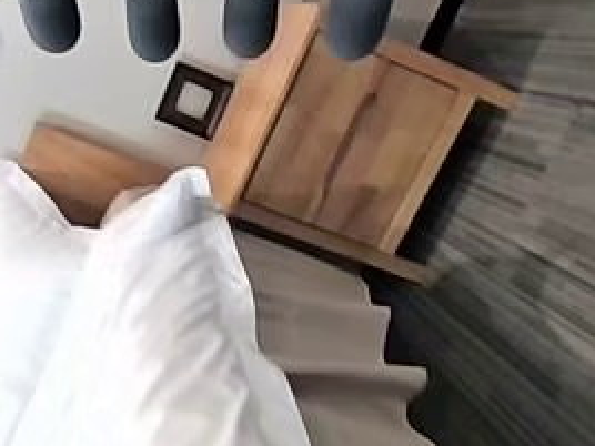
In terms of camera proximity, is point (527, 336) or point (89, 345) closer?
point (89, 345)

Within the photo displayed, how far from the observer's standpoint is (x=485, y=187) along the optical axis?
1.20 metres

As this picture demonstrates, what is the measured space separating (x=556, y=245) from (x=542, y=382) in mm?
181

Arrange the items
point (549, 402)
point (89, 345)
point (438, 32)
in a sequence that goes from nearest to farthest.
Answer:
point (89, 345) → point (549, 402) → point (438, 32)

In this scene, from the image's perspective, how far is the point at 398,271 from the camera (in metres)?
1.27

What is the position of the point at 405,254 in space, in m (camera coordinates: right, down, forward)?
(0.183, 0.052, 1.328)

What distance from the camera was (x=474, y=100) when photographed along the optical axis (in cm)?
117.0

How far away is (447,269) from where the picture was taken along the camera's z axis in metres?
1.22

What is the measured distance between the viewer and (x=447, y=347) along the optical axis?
1175mm

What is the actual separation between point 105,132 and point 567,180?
2.371 feet

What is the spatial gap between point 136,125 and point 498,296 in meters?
0.64

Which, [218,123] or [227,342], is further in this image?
[218,123]

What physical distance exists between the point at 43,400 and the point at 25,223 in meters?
0.29

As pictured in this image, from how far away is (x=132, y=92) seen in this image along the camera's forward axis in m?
1.21

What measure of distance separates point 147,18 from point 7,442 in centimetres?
113.2

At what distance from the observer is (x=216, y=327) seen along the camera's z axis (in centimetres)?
69.7

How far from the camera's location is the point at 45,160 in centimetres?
116.5

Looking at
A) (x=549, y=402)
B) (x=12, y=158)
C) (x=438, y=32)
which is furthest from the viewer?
(x=438, y=32)

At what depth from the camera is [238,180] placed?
1168 mm

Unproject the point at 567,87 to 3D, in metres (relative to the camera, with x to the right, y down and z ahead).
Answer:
(0.372, -0.196, 1.094)

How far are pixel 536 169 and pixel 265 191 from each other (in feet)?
1.29

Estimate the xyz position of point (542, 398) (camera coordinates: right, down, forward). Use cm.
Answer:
(29.7, 21.6, 99.8)

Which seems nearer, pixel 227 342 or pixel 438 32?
pixel 227 342
